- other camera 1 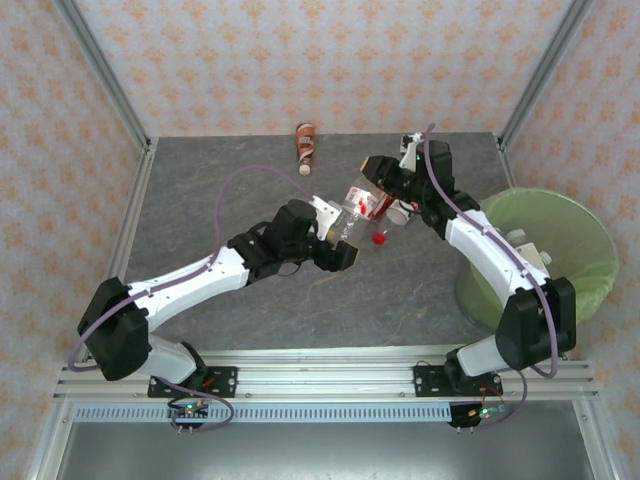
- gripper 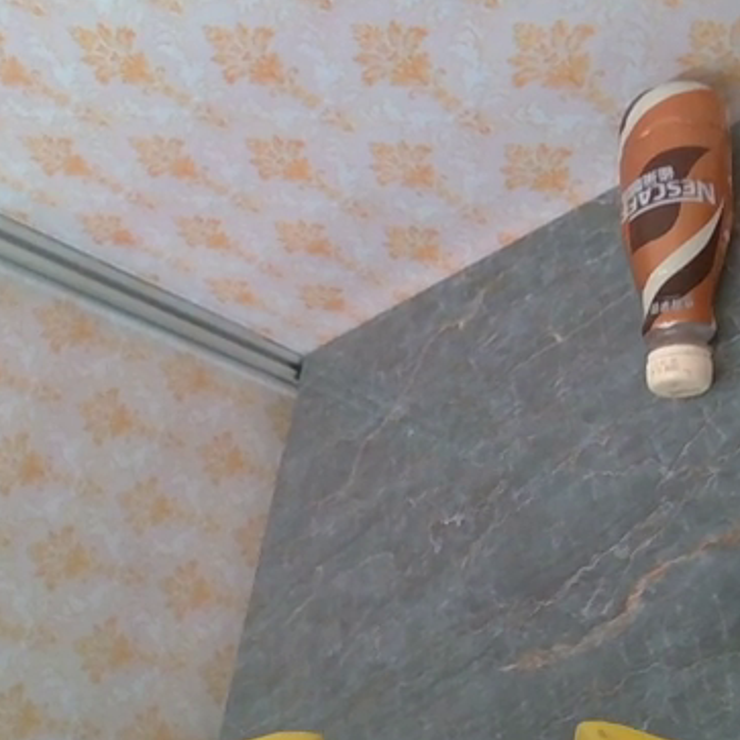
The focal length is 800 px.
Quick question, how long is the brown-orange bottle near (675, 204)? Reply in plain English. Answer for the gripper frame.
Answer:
About 0.168 meters, I think.
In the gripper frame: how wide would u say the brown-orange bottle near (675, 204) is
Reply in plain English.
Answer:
About 0.052 meters across.
